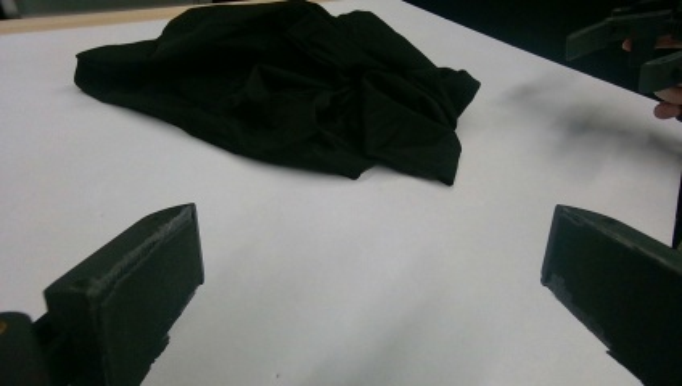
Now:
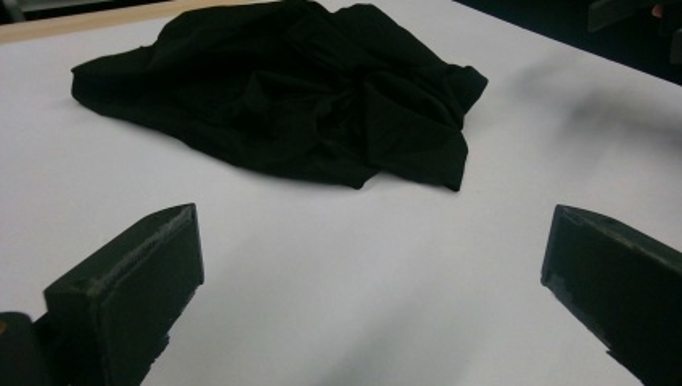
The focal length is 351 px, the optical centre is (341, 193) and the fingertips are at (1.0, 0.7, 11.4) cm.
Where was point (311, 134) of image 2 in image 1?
[310, 123]
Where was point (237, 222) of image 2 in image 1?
[235, 207]
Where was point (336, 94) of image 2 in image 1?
[335, 90]
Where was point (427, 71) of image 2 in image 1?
[422, 73]
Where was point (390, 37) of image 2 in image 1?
[386, 40]
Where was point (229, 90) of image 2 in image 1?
[230, 84]
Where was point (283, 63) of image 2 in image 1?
[284, 60]
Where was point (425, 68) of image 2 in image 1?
[420, 70]
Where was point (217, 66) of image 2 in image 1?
[220, 60]
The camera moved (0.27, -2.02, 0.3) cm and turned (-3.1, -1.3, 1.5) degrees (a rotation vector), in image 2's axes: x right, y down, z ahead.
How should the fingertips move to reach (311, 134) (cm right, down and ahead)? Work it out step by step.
Same point in image 1: (310, 123)
Lens distortion: small
Without the rotation = (310, 123) rotated by (3.1, 1.3, -1.5) degrees = (316, 104)
Shift in y = 104 - 134 = -30 px
Pixels from centre = 104 - 193 = -89 px
Depth = (focal length × move down - pixels from centre × move ahead) / shift = (351 × (-2.02) - (-89) × 0.3) / (-30) = (-709.02 - (-26.7)) / (-30) = -682.32 / (-30) = 22.7 cm
Right of the camera = (x - centre x) × depth / focal length = (311 - 341) × 22.7 / 351 = -1.9 cm
Down from the camera = (y - centre y) × depth / focal length = (134 - 193) × 22.7 / 351 = -3.8 cm
From the fingertips = (right, down, depth) - fingertips = (-1.9, -3.8, 22.7) - (1.0, 0.7, 11.4) = (-2.9, -4.5, 11.3) cm
Between the fingers? no
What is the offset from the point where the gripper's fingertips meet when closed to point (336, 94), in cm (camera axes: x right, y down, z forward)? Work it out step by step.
Same point in image 1: (335, 90)
Lens distortion: small
Without the rotation = (335, 90) rotated by (3.1, 1.3, -1.5) degrees = (340, 69)
Shift in y = 69 - 94 = -25 px
Pixels from centre = 69 - 193 = -124 px
Depth = (focal length × move down - pixels from centre × move ahead) / shift = (351 × (-2.02) - (-124) × 0.3) / (-25) = (-709.02 - (-37.2)) / (-25) = -671.82 / (-25) = 26.9 cm
Right of the camera = (x - centre x) × depth / focal length = (336 - 341) × 26.9 / 351 = -0.4 cm
Down from the camera = (y - centre y) × depth / focal length = (94 - 193) × 26.9 / 351 = -7.6 cm
From the fingertips = (right, down, depth) - fingertips = (-0.4, -7.6, 26.9) - (1.0, 0.7, 11.4) = (-1.4, -8.3, 15.5) cm
Between the fingers? no
